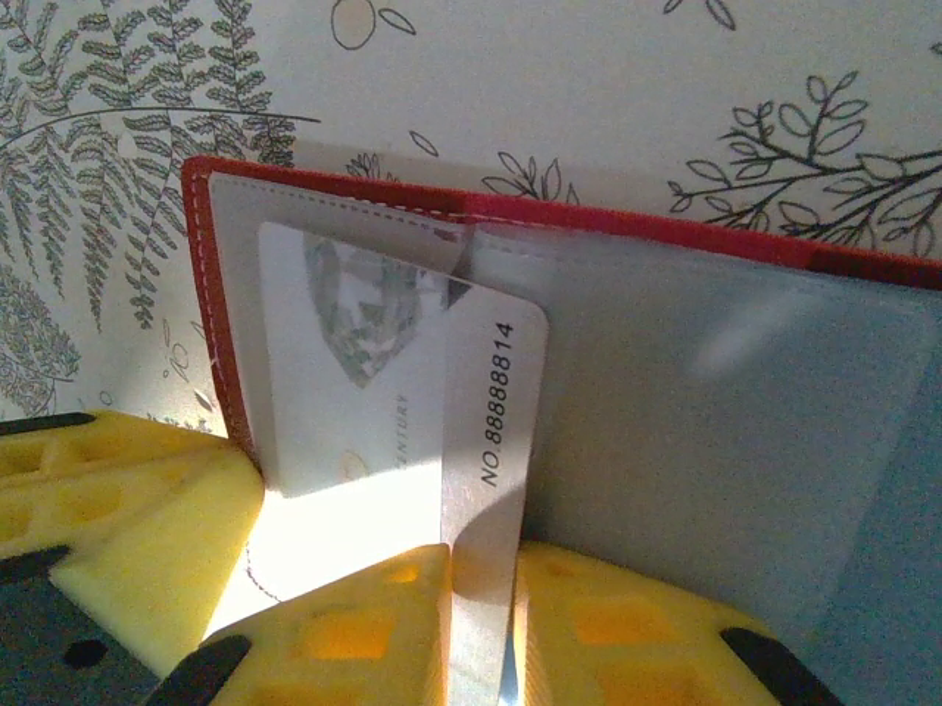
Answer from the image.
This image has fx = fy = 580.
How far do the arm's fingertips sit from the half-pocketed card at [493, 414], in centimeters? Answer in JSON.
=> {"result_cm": 3.0}
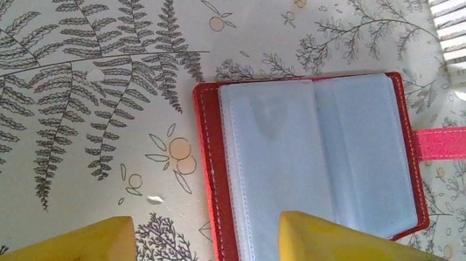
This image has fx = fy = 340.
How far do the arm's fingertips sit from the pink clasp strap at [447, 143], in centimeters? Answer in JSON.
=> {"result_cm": 20.4}
